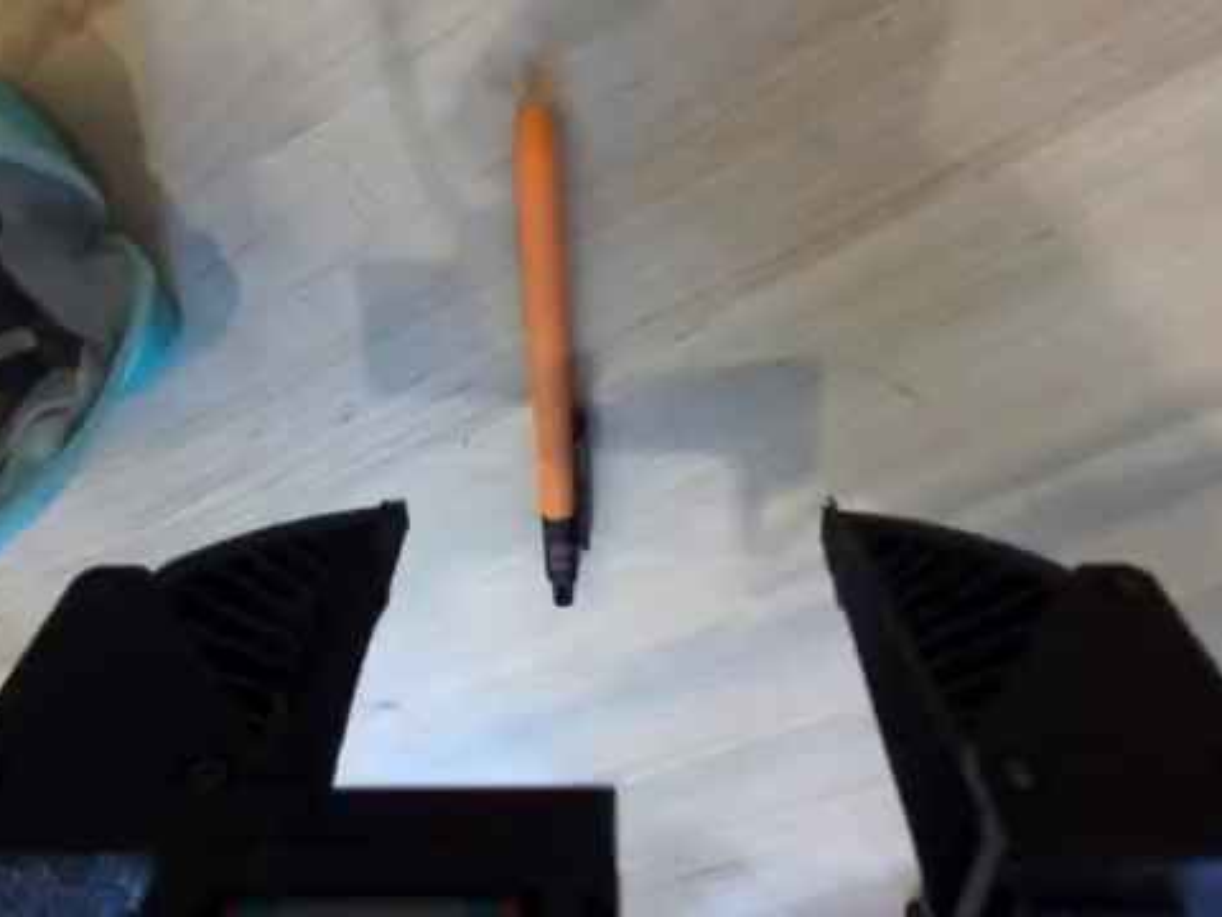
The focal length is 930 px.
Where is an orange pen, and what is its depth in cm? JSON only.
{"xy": [538, 192], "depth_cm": 22.8}
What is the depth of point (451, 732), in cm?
32.8
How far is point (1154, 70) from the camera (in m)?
0.212
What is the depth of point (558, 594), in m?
0.285
